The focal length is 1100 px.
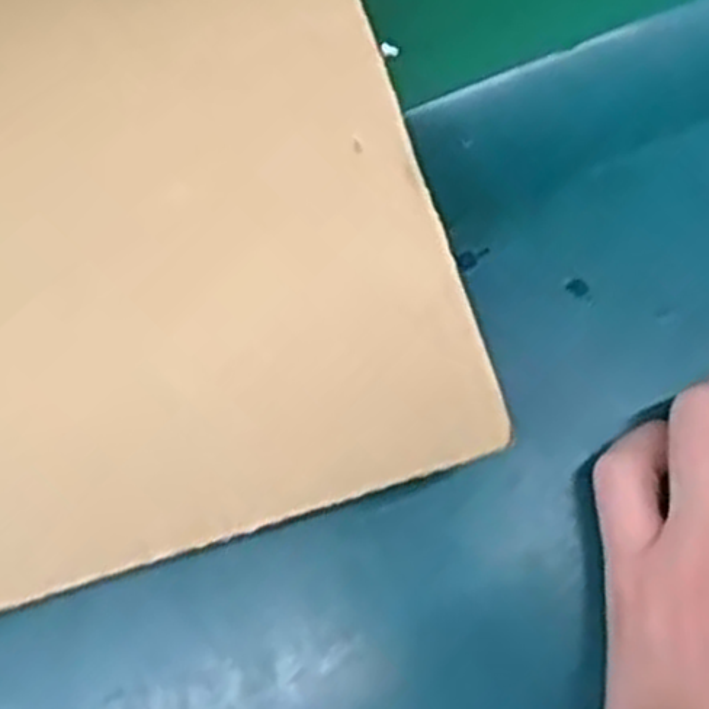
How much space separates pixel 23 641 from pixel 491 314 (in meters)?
0.16

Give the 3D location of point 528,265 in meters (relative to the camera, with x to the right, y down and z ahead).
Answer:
(0.056, -0.029, 0.350)

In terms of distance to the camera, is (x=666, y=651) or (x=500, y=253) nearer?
(x=666, y=651)

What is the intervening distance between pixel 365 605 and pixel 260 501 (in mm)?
65

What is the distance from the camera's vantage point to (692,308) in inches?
13.81

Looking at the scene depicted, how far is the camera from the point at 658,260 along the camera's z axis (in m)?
0.35

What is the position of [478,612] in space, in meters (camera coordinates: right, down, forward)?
(0.036, 0.072, 0.332)

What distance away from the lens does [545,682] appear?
0.33 metres

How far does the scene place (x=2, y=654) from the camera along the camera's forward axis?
0.33m

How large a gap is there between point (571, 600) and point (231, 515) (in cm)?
11.0

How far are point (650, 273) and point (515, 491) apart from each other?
0.271 feet

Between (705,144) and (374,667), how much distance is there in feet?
0.63

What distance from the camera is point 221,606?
33.1 cm

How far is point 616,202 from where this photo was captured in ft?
1.17

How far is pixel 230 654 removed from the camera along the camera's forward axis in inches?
12.99

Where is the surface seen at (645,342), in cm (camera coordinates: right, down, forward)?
(9.2, -0.4, 34.8)

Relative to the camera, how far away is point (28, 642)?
33.2cm

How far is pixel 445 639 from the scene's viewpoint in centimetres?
33.0

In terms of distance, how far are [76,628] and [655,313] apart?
19.5 cm
